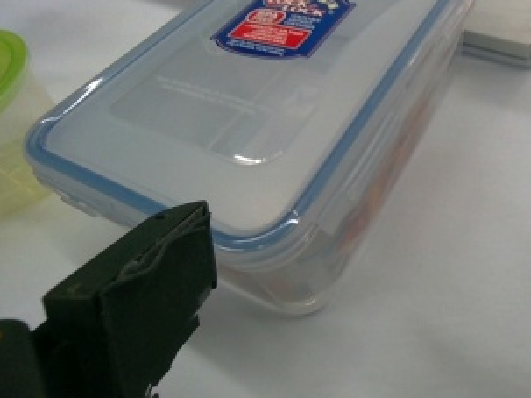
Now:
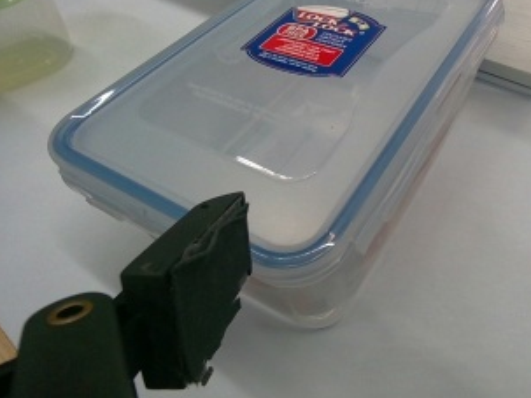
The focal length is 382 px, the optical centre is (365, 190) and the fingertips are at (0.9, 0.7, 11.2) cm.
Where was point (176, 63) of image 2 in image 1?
[147, 59]
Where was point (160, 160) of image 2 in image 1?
[130, 155]
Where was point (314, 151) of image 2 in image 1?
[281, 134]
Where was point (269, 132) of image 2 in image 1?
[238, 119]
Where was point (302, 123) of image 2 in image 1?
[270, 107]
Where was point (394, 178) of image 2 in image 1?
[362, 153]
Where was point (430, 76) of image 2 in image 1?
[400, 49]
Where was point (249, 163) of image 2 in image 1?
[217, 151]
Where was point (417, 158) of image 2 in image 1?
[388, 133]
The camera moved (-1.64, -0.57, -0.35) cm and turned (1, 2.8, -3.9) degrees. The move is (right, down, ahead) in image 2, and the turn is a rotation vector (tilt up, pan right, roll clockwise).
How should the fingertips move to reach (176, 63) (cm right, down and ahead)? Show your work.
Match in image 1: (147, 59)
Lens distortion: small
Without the rotation = (147, 59) rotated by (-1, -2.8, 3.9) degrees = (133, 47)
Disparity in x = 133 − 176 = -43 px
Pixels from centre = 133 − 365 = -232 px
Depth = (focal length × move right − pixels from centre × move ahead) ÷ disparity = (382 × (-1.64) − (-232) × (-0.35)) ÷ (-43) = (-626.48 − 81.2) ÷ (-43) = -707.68 ÷ (-43) = 16.5 cm
Right of the camera = (x − centre x) × depth ÷ focal length = (176 − 365) × 16.5 ÷ 382 = -8.2 cm
Down from the camera = (y − centre y) × depth ÷ focal length = (63 − 190) × 16.5 ÷ 382 = -5.5 cm
Offset = (right, down, depth) − fingertips = (-8.2, -5.5, 16.5) − (0.9, 0.7, 11.2) = (-9.1, -6.2, 5.3) cm
Between the fingers? no
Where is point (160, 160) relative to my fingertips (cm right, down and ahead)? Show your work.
Match in image 1: (130, 155)
Lens distortion: small
Without the rotation = (130, 155) rotated by (-1, -2.8, 3.9) degrees = (107, 144)
Disparity in x = 107 − 160 = -53 px
Pixels from centre = 107 − 365 = -258 px
Depth = (focal length × move right − pixels from centre × move ahead) ÷ disparity = (382 × (-1.64) − (-258) × (-0.35)) ÷ (-53) = (-626.48 − 90.3) ÷ (-53) = -716.78 ÷ (-53) = 13.5 cm
Right of the camera = (x − centre x) × depth ÷ focal length = (160 − 365) × 13.5 ÷ 382 = -7.2 cm
Down from the camera = (y − centre y) × depth ÷ focal length = (160 − 190) × 13.5 ÷ 382 = -1.1 cm
Offset = (right, down, depth) − fingertips = (-7.2, -1.1, 13.5) − (0.9, 0.7, 11.2) = (-8.1, -1.8, 2.3) cm
Between the fingers? no
